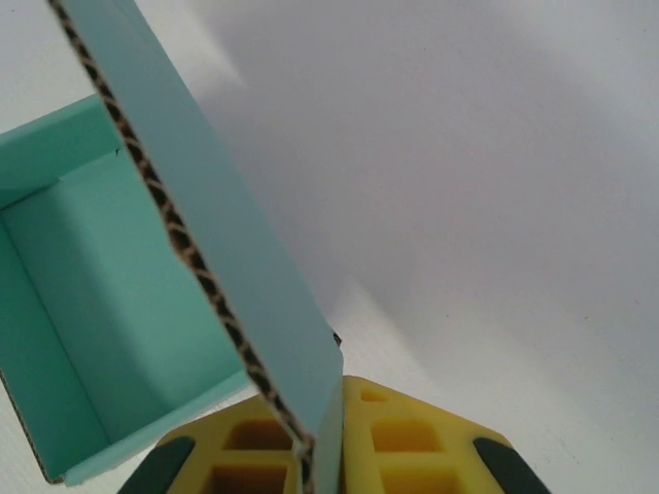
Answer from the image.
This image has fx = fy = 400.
est. distance the surface at 455,240 to the surface at 577,214 = 6 cm
depth of the surface at 344,147 = 21 cm
Euclidean distance the surface at 375,252 to the surface at 417,360 = 6 cm
the surface at 531,87 camera distance = 21 cm
the surface at 577,214 distance from viewpoint = 20 cm
Distance (the surface at 210,99, the surface at 344,147) = 8 cm
